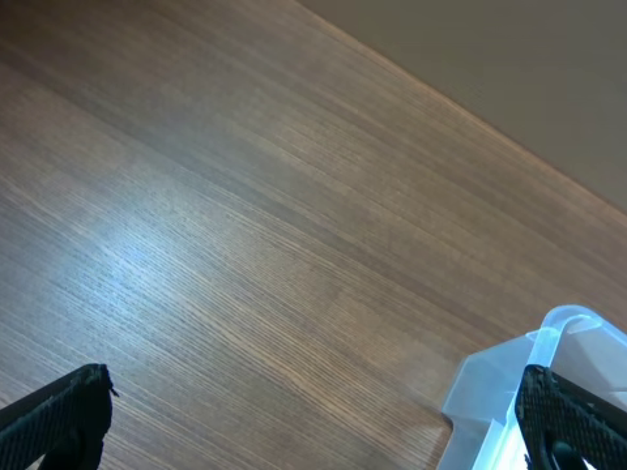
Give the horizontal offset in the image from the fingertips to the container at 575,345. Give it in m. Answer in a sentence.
I need to move sideways to line up with the container at 575,345, and the move is 0.188m right.

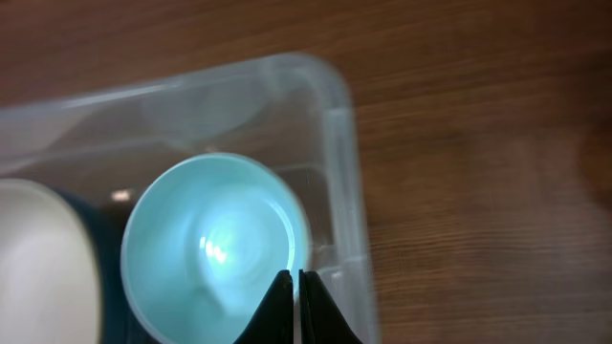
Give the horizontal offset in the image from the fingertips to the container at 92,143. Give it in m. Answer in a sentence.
I need to move sideways to line up with the container at 92,143, and the move is 0.210m left.

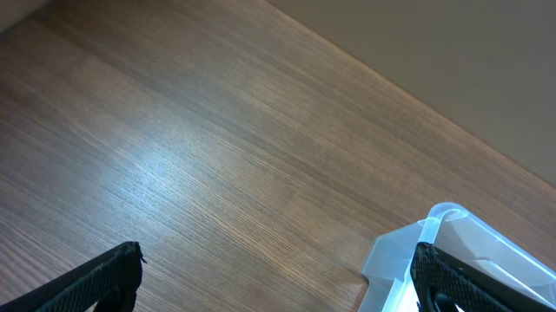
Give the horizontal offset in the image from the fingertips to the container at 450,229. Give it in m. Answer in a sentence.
I need to move sideways to line up with the container at 450,229, and the move is 0.189m right.

